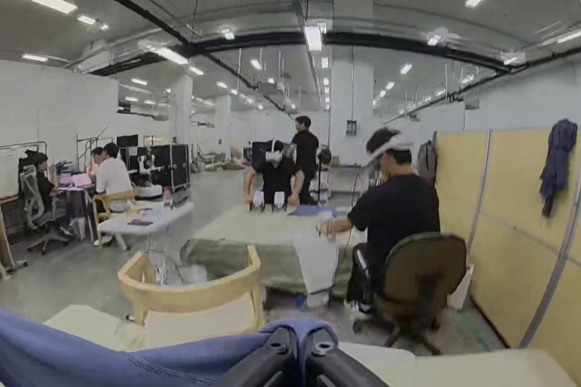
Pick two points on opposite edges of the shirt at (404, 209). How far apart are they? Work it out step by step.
True size ≈ 37.9 cm
Edge pixels: (367, 233), (435, 191)
Apparent size = √((435 − 367)² + (233 − 191)²) = 80 px
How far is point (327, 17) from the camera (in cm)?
523.1
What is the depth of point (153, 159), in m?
5.474
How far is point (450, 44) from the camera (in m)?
5.168
